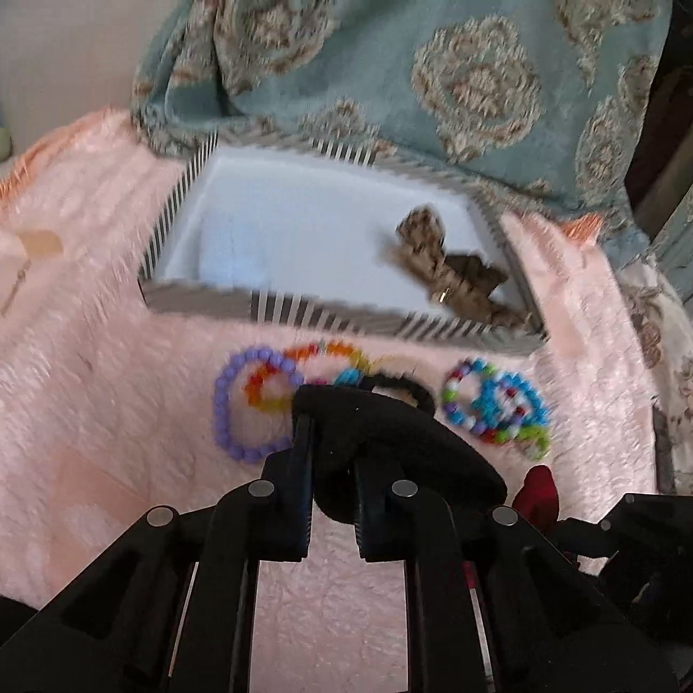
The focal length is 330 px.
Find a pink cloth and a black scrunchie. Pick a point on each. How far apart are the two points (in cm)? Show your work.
Pink cloth: at (65, 415), depth ≈ 14.7 cm
Black scrunchie: at (402, 383), depth ≈ 21.6 cm
Offset in the image plane ≈ 20.7 cm
Depth offset = 21.6 − 14.7 = 6.9 cm
Straight-line distance = √(offset in the image plane² + depth offset²) = √(20.7² + 6.9²) = 21.8 cm
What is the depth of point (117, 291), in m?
0.206
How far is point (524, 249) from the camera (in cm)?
37.1
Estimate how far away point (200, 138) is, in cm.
31.9
